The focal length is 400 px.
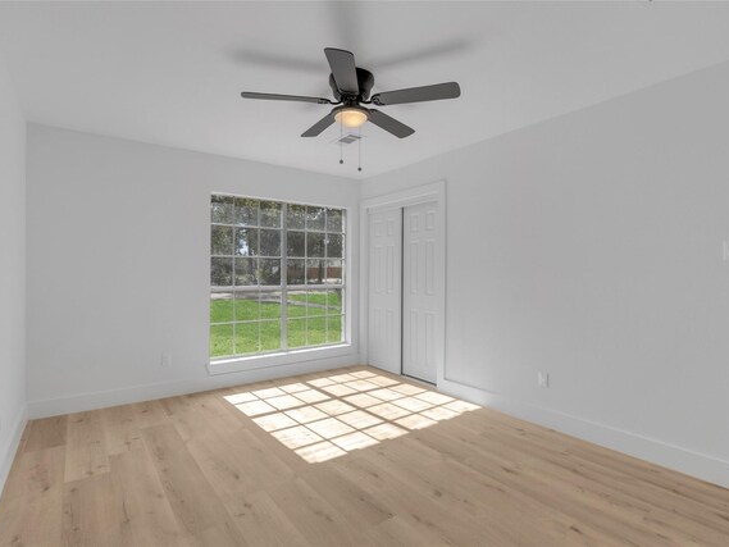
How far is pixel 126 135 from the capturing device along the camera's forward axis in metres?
3.74

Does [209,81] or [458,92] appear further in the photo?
[209,81]

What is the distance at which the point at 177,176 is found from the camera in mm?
4132

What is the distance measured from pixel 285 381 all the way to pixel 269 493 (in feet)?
7.81

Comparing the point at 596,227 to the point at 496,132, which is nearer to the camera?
the point at 596,227

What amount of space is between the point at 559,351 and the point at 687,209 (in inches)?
53.6

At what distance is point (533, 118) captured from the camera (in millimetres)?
3366

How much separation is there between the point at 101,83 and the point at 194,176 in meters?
1.54

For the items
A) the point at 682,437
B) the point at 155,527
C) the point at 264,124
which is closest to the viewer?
the point at 155,527

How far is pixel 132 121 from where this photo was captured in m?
3.39

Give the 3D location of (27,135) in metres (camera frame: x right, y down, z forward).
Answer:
(-2.93, -1.20, 3.42)

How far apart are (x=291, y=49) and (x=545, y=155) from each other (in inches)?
89.4

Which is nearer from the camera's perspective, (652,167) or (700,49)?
(700,49)

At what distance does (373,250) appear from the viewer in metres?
5.41

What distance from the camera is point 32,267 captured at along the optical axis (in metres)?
3.43

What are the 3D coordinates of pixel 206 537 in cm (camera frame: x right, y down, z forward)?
(-78, 130, 195)

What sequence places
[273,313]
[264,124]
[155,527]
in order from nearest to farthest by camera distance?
[155,527] < [264,124] < [273,313]

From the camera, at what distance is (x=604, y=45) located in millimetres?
2298

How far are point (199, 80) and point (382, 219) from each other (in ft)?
9.83

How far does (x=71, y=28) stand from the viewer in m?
2.11

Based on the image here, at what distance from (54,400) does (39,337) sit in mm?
578

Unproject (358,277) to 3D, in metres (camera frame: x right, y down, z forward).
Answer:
(-0.10, 0.06, 5.55)

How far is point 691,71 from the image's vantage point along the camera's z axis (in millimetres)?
2595
